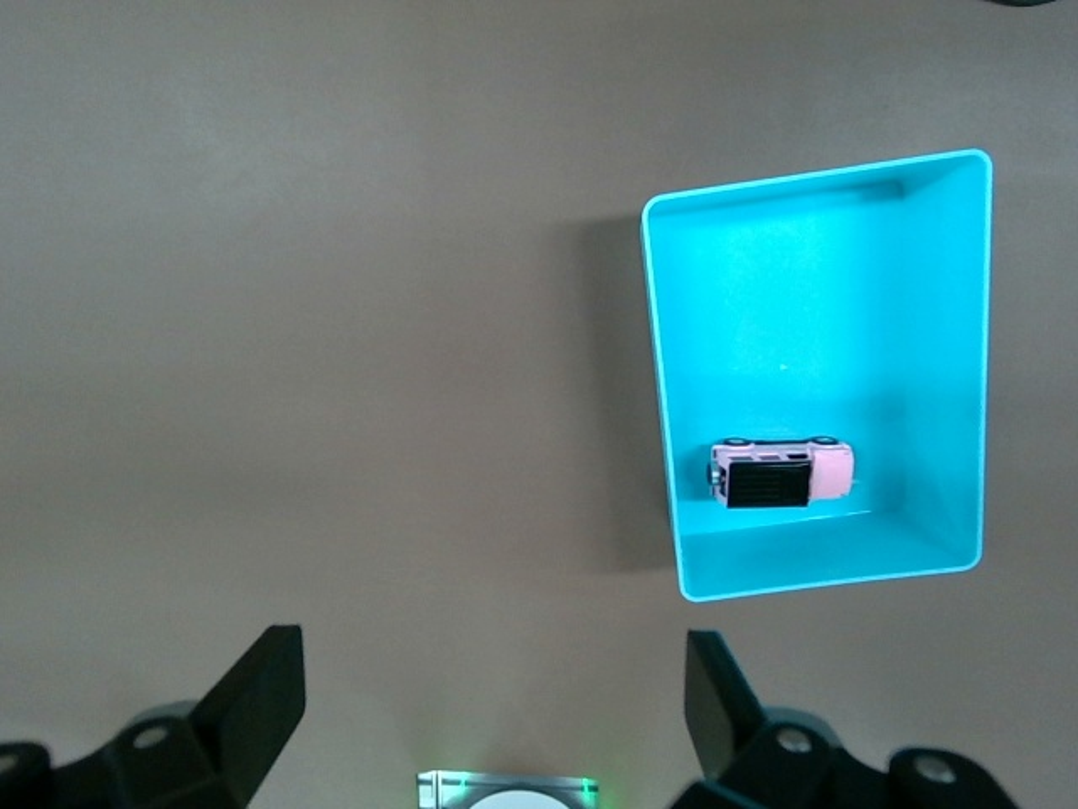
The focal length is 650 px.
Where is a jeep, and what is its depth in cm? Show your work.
Pixel: (777, 474)
Edge pixels: (708, 471), (853, 471)
Apparent span = 853 - 708 = 145 px
Real span ≈ 12.3 cm
Depth = focal length · real span / apparent span = 650 · 12.3 / 145 = 55.1 cm
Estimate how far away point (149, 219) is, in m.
0.562
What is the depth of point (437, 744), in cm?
68.9
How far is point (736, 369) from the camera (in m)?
0.581
